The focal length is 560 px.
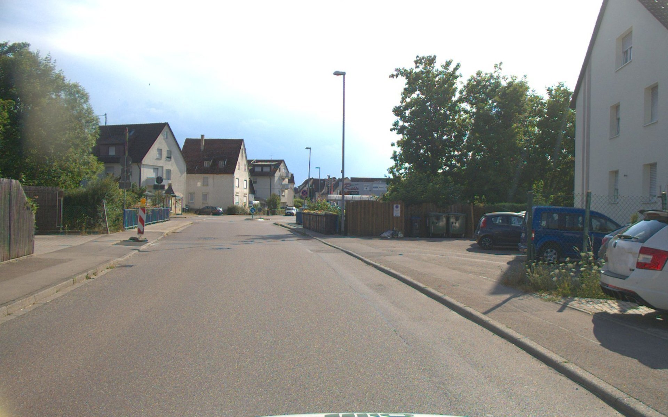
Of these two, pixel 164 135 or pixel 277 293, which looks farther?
pixel 164 135

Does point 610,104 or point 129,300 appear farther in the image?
point 610,104

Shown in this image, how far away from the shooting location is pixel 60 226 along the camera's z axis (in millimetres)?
24621

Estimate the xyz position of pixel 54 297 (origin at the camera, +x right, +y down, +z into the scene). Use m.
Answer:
(-4.93, 1.53, 9.69)

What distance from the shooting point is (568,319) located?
7723mm

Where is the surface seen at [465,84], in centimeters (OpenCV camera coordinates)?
(920, -841, 4098)

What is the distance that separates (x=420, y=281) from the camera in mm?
11593

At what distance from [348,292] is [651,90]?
16.2 metres

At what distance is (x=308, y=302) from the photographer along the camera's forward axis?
373 inches

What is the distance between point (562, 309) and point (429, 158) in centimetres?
3178

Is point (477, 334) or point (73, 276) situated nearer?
point (477, 334)

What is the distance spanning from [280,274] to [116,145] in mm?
70373

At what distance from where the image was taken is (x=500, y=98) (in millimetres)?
39041

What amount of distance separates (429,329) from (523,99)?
1437 inches

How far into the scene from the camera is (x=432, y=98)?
4147cm

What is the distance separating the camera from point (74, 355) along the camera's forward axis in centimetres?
630

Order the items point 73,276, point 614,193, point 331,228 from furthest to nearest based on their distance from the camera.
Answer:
point 331,228 > point 614,193 > point 73,276

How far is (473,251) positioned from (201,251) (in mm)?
10128

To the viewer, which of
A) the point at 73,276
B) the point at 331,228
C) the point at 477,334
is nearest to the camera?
the point at 477,334

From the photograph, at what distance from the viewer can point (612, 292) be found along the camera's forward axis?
24.4ft

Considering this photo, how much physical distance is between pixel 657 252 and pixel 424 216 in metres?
25.1

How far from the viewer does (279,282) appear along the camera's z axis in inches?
472

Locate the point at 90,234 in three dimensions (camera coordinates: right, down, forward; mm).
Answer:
(-10987, 1236, 24850)
